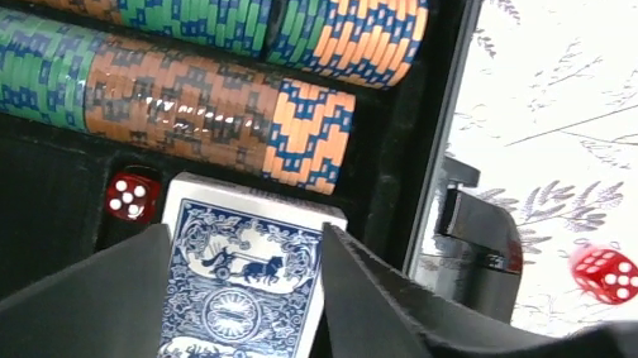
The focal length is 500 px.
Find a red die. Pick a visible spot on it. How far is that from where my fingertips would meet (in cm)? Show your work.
Where the fingertips would meet: at (243, 238), depth ≈ 14.9 cm
Red die: at (608, 273), depth ≈ 20.6 cm
Ahead = object depth - fingertip depth = 20.6 - 14.9 = 5.7 cm
Right of the fingertips ≈ 15.2 cm
Down from the fingertips ≈ 2.2 cm
Straight-line distance = √(ahead² + right² + down²) = √(5.7² + 15.2² + 2.2²) = 16.4 cm
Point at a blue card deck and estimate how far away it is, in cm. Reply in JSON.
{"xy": [247, 318], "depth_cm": 19.4}
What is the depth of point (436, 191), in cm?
17.8
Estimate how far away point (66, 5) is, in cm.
19.0
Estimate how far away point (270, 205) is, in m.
0.191
